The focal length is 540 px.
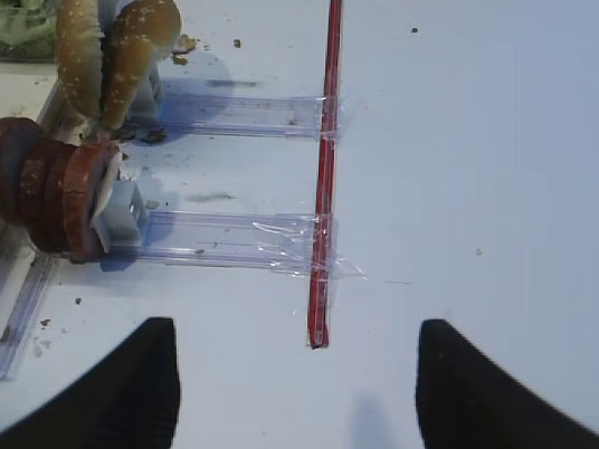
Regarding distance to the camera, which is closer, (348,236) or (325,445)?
(325,445)

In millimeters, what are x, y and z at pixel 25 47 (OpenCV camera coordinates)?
(-211, -136, 419)

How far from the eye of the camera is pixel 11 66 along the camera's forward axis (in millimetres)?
429

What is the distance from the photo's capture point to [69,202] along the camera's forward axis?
0.934 feet

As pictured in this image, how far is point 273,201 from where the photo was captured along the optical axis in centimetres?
35.6

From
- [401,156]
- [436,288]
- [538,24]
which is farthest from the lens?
[538,24]

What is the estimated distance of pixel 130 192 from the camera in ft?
1.004

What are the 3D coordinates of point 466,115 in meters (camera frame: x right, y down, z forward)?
(0.122, -0.080, 0.399)

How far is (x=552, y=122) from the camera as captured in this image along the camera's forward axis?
0.394m

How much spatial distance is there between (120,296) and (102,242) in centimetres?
3.3

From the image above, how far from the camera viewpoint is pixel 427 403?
0.111 m

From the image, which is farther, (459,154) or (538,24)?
(538,24)

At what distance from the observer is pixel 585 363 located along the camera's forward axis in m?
0.294

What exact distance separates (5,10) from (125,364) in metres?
0.391

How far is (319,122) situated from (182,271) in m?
0.150

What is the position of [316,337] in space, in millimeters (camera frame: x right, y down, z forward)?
(10, 63, 303)

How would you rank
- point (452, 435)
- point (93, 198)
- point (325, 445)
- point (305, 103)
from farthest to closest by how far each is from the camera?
point (305, 103) > point (93, 198) > point (325, 445) > point (452, 435)

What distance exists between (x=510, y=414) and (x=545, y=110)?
1.217 feet

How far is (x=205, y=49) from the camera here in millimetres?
445

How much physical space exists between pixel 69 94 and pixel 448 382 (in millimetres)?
307

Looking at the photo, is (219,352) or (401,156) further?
(401,156)

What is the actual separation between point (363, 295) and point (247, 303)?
67mm

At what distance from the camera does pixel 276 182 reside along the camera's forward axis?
0.365 m
